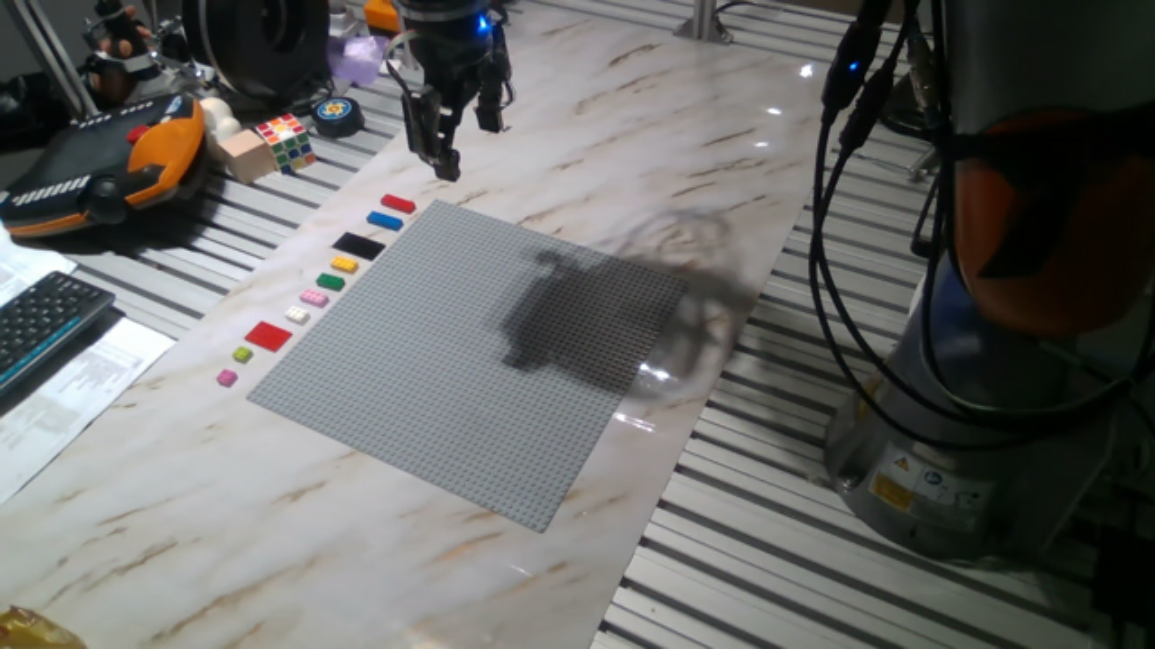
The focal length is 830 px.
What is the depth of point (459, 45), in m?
0.70
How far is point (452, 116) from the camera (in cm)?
75.1
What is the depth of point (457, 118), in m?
0.76
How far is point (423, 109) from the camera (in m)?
0.71
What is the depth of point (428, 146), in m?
0.74
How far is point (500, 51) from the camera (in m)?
0.80
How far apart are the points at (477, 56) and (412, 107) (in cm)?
7.1
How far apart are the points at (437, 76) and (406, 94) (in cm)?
3.2
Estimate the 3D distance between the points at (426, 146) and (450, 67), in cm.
7.2
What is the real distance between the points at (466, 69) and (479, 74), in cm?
1.3
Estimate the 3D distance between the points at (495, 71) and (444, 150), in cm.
11.8
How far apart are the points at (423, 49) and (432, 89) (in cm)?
3.4
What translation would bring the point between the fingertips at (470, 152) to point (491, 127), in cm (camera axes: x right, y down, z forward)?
1.9, -3.1, 2.3
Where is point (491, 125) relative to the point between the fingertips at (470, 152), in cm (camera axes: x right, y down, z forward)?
1.9, -3.2, 2.1
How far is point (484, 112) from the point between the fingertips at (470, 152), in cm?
4.7
